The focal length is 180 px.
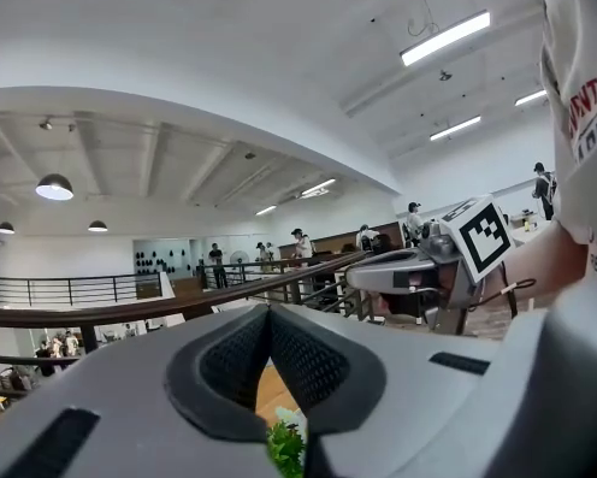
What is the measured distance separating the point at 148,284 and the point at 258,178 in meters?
4.88

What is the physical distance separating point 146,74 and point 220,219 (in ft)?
18.39

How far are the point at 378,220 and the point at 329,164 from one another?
3.53 m

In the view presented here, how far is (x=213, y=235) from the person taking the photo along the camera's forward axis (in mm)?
5725

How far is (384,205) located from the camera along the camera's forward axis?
4965 millimetres

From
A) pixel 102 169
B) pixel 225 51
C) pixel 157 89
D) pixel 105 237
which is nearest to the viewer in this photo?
pixel 157 89

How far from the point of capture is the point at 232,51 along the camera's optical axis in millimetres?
1166

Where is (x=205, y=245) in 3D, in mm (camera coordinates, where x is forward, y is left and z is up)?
(5480, 3045, -251)

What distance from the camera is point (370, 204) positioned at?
16.869 feet

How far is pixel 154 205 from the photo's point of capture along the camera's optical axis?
4.55 metres

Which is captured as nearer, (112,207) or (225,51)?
(225,51)

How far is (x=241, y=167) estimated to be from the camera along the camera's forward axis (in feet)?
14.12

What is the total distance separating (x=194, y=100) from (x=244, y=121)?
395 millimetres

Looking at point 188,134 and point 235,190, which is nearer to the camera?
point 188,134

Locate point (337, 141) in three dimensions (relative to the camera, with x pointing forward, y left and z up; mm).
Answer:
(2279, -570, 1318)

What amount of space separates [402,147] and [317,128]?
11.943ft

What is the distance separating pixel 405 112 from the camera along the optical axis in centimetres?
300.7

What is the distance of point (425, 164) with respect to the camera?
4174 mm

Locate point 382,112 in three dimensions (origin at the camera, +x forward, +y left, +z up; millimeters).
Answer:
(2960, -1723, 2394)

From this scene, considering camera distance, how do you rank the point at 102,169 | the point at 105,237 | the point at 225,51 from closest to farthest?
the point at 225,51, the point at 102,169, the point at 105,237

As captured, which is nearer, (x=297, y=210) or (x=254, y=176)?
(x=254, y=176)

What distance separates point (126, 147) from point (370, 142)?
16.916 feet

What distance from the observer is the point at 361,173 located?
8.836ft
